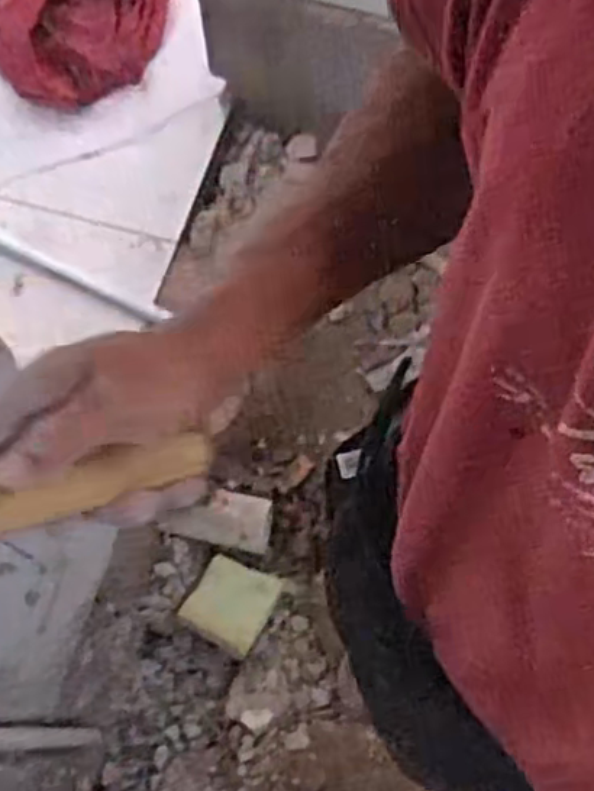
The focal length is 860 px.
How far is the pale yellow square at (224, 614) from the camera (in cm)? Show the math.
Endpoints: (257, 569), (208, 643)
True size ≈ 14.0 cm
Size in pixels = √((257 - 208)² + (643 - 569)²) = 89 px
Depth = focal length · true size / size in pixels = 860 · 14.0 / 89 = 135.3 cm
